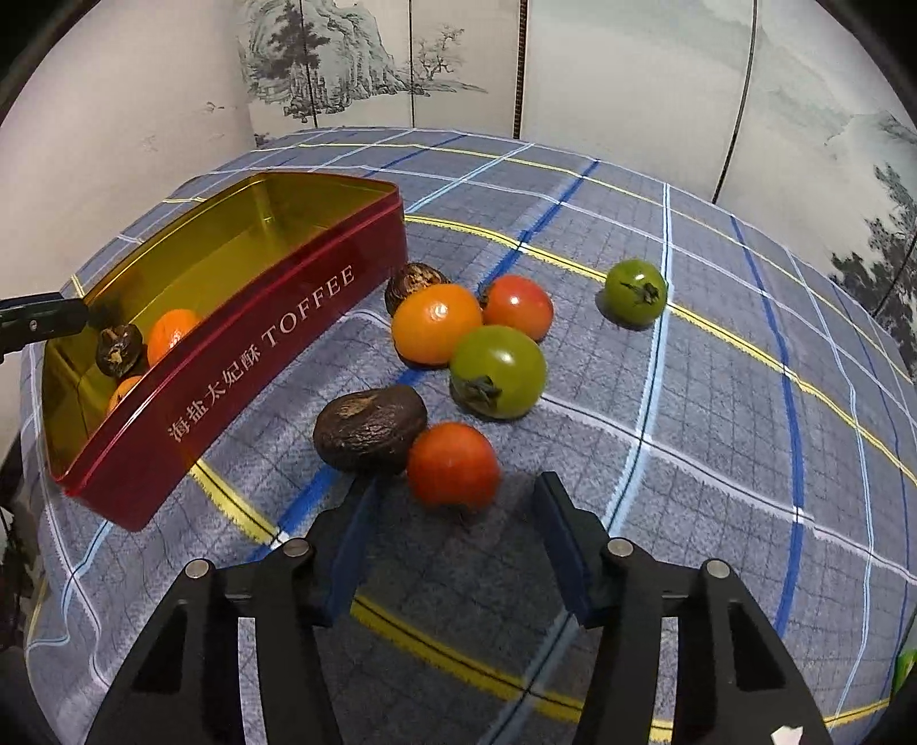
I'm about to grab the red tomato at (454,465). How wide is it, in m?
0.030 m
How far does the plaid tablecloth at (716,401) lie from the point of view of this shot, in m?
0.149 m
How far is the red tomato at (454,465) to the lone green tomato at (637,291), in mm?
132 mm
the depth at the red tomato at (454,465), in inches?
4.0 in
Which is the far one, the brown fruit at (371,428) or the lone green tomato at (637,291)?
the lone green tomato
